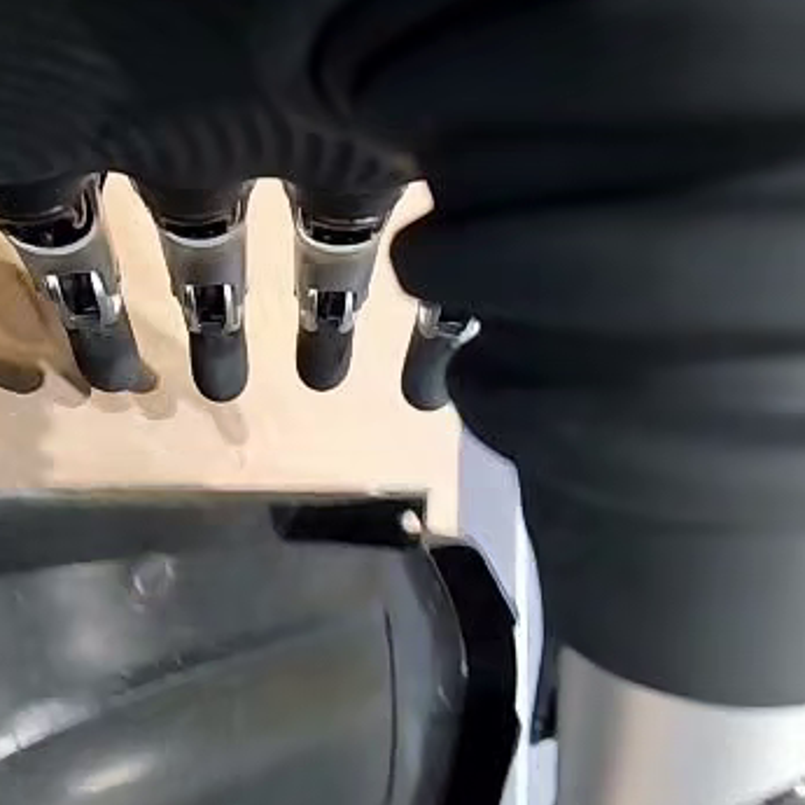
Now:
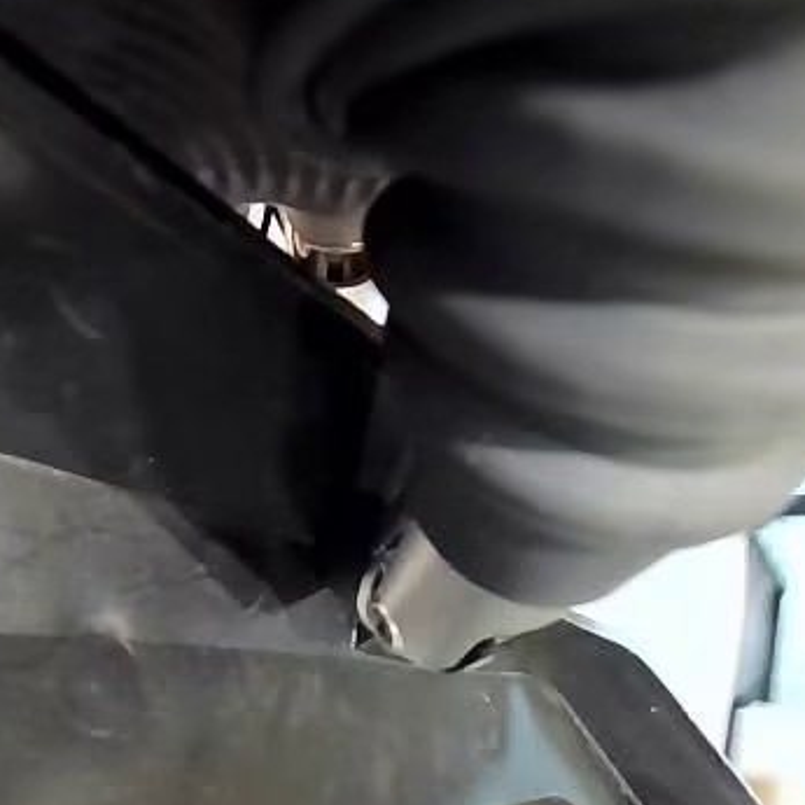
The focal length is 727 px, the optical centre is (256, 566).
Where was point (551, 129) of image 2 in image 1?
on the gripper
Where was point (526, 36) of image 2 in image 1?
on the gripper
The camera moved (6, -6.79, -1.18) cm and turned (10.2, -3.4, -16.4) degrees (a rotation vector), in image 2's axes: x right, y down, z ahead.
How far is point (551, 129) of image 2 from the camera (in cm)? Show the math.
In image 1: it moves with the camera, so can't triangulate
Depth ~ 7.0 cm
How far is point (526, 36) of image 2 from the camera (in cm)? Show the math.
In image 1: it moves with the camera, so can't triangulate
Depth ~ 7.0 cm
